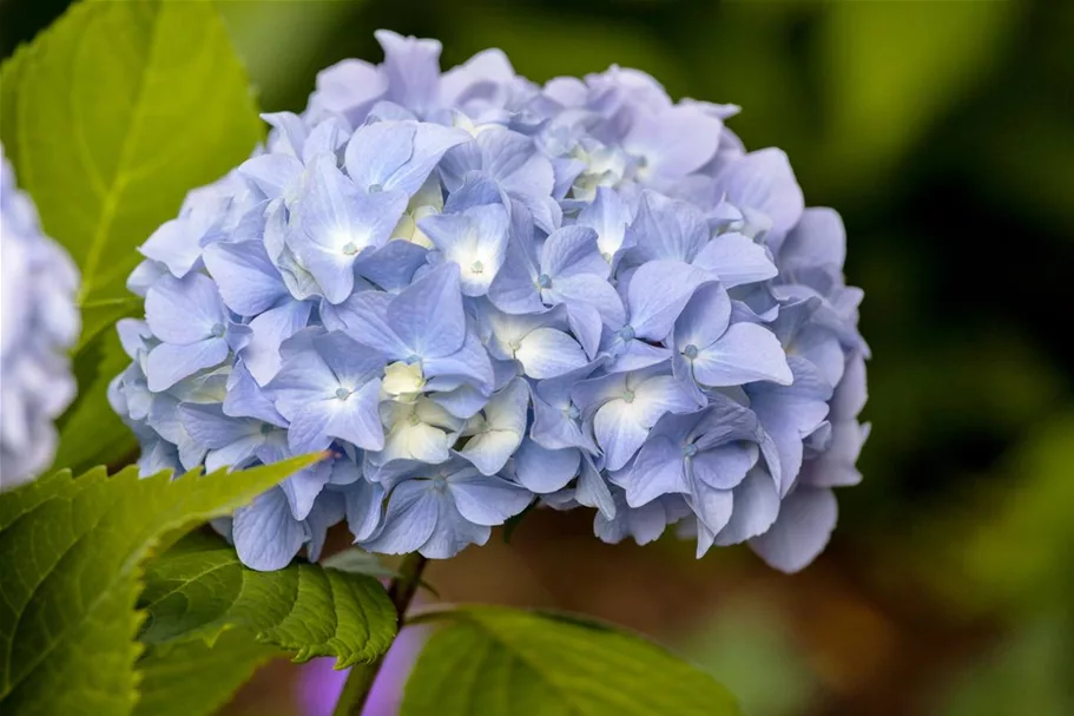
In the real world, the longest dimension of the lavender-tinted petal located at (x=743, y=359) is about 21 millimeters.
